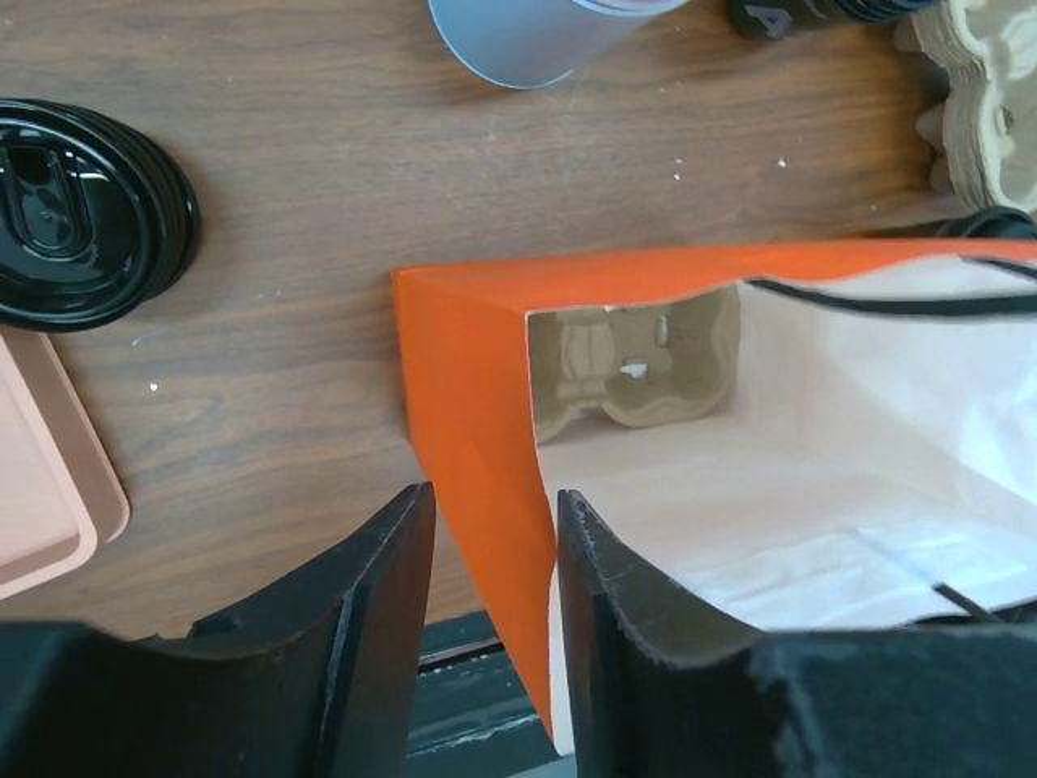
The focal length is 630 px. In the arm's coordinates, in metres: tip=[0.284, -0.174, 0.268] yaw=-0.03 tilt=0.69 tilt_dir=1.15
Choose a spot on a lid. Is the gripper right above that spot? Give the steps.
Lid: at (99, 209)
Where the gripper would land: (385, 348)
Error right in the picture ≈ -0.122 m
Error up in the picture ≈ 0.073 m
Picture right, in the arm's axes = (cos(yaw), sin(yaw)) = (cos(-0.03), sin(-0.03)) = (1.000, -0.030)
Picture up, in the arm's axes = (-sin(yaw), cos(yaw)) = (0.030, 1.000)
Move = error right · picture right + error up · picture up = -0.122 · (1.000, -0.030) + 0.073 · (0.030, 1.000) = (-0.120, 0.077) m
New position = tip + move = (0.284, -0.174) + (-0.120, 0.077) = (0.164, -0.097) m
Distance to move = √((-0.120)² + 0.077²) = 0.143 m
Lined up (within 0.02 m)? 0.143 ≥ 0.02, so no
